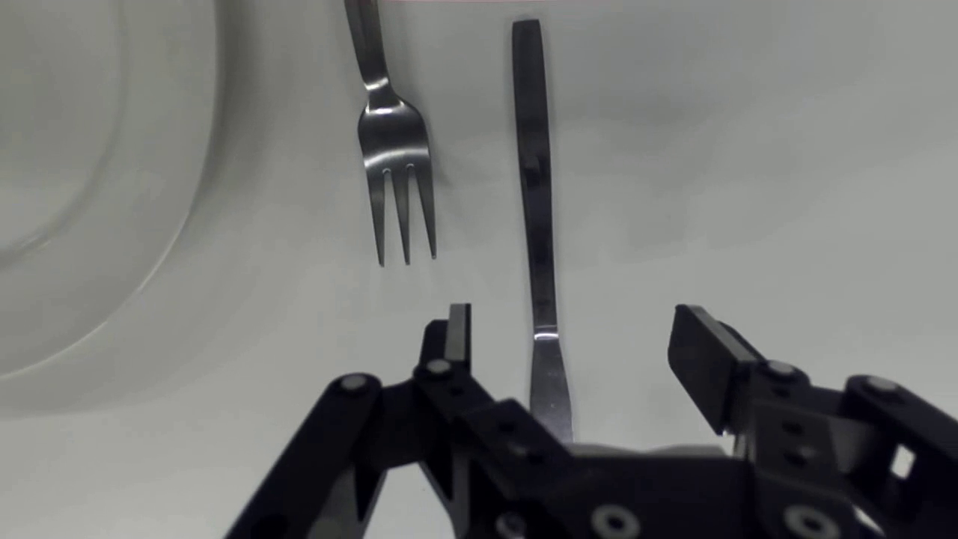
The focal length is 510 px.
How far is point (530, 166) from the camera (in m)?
0.189
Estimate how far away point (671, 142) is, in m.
0.186
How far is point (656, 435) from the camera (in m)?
0.210
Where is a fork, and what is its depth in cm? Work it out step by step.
Pixel: (394, 137)
Endpoints: (359, 135), (424, 124)
Span in the image = √((424 - 359)² + (135 - 124)²) = 66 px
Physical span ≈ 2.4 cm
Distance from the camera = focal length × physical span / span in the image = 510 × 2.4 / 66 = 18.5 cm
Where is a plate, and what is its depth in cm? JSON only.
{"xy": [108, 61], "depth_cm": 18.2}
